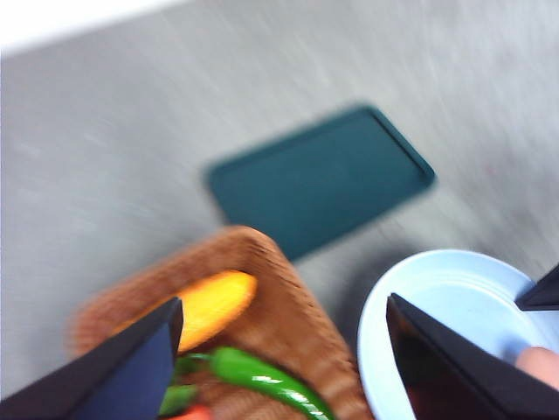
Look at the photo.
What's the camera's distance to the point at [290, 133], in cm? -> Approx. 55.2 cm
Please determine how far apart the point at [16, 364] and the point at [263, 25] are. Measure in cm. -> Approx. 59.0 cm
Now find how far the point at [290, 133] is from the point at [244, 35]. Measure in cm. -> Approx. 22.9 cm
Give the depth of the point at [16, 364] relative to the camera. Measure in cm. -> Approx. 38.4 cm
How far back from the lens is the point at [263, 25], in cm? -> Approx. 67.8 cm
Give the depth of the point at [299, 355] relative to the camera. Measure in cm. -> Approx. 38.2 cm
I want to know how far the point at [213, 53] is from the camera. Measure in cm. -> Approx. 63.7 cm
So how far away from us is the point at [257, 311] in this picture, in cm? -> Approx. 40.9 cm
